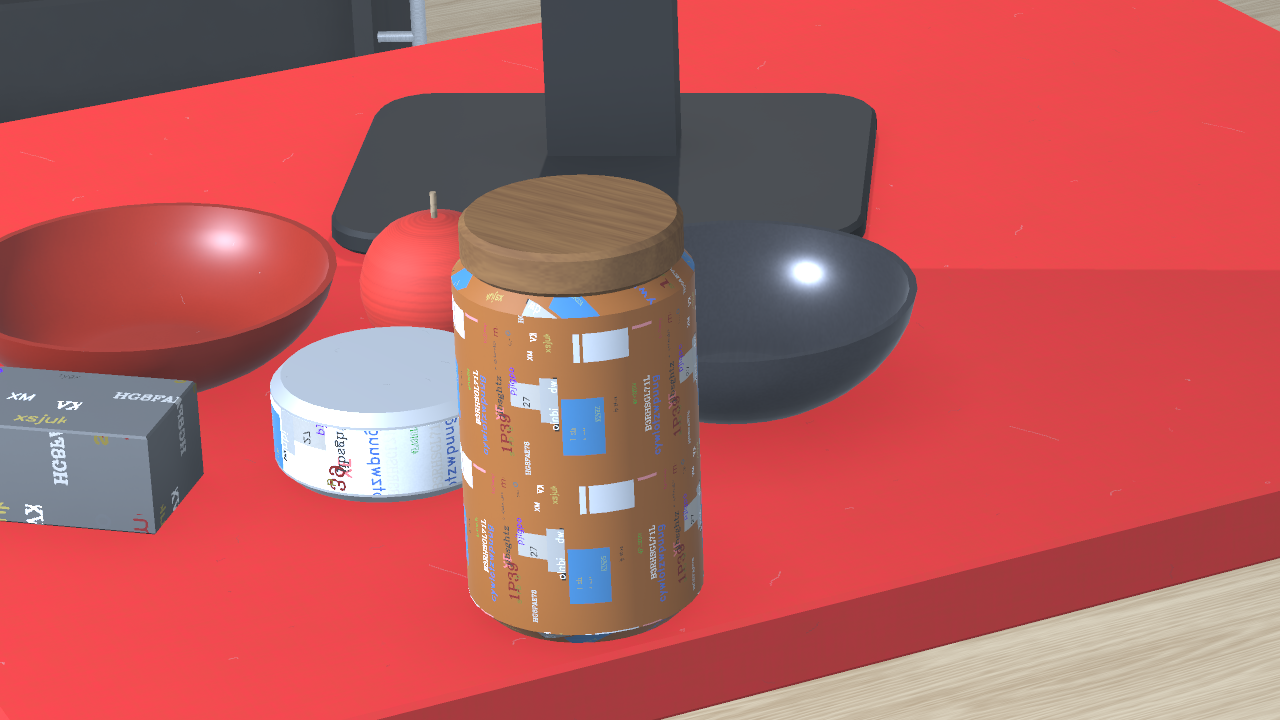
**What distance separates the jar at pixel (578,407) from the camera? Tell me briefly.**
Approximately 1.32m.

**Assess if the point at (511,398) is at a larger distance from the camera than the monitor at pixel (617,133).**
no

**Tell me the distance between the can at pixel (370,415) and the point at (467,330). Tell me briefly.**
~0.13m

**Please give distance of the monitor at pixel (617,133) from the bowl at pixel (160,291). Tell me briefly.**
About 0.22m, straight-line.

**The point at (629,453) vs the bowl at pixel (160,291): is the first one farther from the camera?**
no

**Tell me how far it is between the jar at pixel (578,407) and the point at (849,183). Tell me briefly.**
Estimated: 0.41m.

